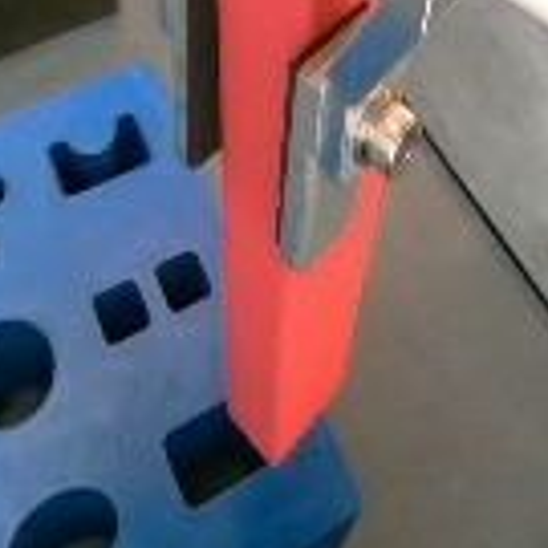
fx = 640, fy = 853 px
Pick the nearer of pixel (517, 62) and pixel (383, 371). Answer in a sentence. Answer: The closer one is pixel (383, 371).
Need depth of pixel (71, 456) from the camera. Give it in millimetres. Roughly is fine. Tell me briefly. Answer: 262 mm.
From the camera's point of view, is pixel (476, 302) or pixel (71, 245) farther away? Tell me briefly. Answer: Pixel (476, 302), I'd say.
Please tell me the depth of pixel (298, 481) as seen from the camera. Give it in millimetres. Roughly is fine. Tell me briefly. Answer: 272 mm, roughly.
